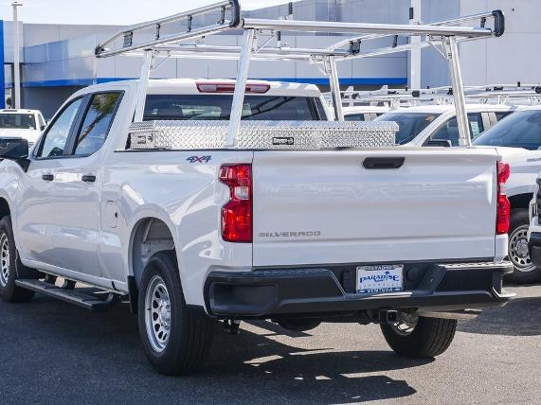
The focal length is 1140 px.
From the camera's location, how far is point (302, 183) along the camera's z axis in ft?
22.5

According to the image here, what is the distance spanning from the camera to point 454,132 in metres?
16.4

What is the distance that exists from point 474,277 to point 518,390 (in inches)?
30.5

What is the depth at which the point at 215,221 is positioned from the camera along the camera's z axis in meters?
6.89

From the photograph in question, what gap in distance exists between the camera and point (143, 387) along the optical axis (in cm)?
730

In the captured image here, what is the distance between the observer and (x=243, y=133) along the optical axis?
7889 mm

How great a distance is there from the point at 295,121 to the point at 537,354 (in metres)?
2.53

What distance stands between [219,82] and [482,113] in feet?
26.8

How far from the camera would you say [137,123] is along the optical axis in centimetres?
840

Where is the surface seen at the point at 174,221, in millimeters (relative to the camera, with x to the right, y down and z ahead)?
(-613, 124, 7314)

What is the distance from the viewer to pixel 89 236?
8.88 m

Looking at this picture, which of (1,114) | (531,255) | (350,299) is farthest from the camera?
(1,114)

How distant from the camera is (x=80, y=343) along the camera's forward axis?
28.9ft

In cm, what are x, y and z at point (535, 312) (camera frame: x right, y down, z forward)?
(243, 101, 1051)

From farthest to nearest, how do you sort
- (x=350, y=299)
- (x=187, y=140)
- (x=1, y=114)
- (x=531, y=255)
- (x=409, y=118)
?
(x=1, y=114) → (x=409, y=118) → (x=531, y=255) → (x=187, y=140) → (x=350, y=299)

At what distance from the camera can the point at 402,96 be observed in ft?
68.2

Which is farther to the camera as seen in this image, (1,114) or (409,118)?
(1,114)

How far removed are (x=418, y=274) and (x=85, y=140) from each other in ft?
10.7

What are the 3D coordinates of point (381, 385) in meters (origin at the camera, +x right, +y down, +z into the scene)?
(0.72, 1.20, 7.47)

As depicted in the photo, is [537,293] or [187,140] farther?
[537,293]

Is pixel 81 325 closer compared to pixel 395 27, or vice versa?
pixel 395 27

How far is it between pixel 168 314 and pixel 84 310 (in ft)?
9.97

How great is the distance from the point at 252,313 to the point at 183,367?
930 mm
